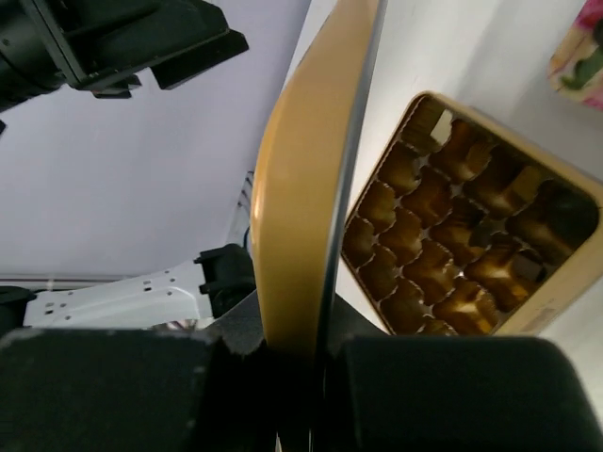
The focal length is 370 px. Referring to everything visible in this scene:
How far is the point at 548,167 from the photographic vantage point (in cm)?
21.4

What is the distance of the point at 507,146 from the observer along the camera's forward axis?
0.798 feet

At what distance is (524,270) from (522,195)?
0.053 metres

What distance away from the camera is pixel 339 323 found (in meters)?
0.088

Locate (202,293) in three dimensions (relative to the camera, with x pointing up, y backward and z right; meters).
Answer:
(-0.080, -0.434, -0.119)

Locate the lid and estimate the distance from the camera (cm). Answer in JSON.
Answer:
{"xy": [311, 179], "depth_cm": 6.0}

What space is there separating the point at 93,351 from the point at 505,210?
279mm

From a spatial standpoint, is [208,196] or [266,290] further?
[208,196]

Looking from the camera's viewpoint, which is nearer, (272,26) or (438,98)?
(438,98)

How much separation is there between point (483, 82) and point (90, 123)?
1.914ft

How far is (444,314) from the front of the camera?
0.915 feet

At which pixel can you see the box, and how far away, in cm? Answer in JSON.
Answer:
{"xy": [468, 246], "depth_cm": 27.9}

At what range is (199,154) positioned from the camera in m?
0.709

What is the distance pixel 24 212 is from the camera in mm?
634

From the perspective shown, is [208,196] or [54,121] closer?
[54,121]

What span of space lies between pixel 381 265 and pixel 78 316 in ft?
1.076

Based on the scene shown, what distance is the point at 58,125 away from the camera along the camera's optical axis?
58.6 cm

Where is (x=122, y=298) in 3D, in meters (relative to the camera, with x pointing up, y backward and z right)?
(-0.083, -0.415, -0.205)

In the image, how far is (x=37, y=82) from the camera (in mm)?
231
